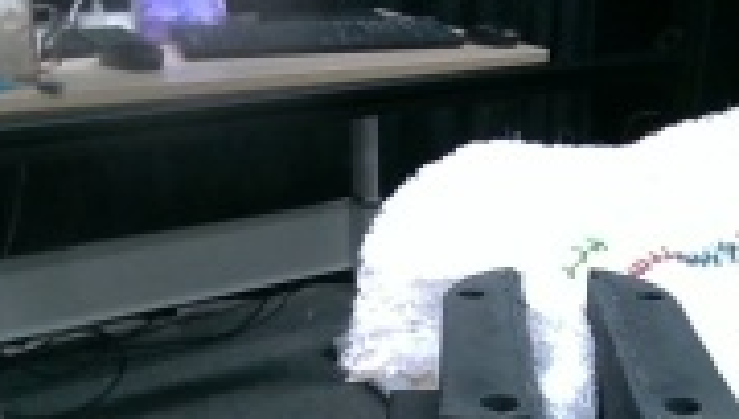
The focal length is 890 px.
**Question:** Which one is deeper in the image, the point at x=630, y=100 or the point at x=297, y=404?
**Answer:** point at x=297, y=404

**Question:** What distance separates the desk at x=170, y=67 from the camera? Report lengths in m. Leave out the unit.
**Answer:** 1.28

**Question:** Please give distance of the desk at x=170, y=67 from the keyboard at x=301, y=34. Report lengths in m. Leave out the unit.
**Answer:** 0.25

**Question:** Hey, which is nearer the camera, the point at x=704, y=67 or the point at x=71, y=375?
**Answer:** point at x=704, y=67

